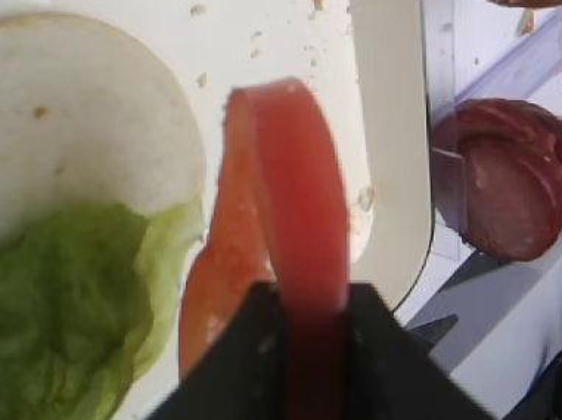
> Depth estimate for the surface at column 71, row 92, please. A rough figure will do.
0.16 m.
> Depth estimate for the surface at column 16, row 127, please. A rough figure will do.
0.16 m.
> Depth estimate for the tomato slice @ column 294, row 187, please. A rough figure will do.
0.11 m.
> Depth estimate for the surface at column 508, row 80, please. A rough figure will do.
0.35 m.
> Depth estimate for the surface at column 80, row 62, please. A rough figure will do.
0.16 m.
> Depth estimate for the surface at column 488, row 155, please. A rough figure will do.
0.28 m.
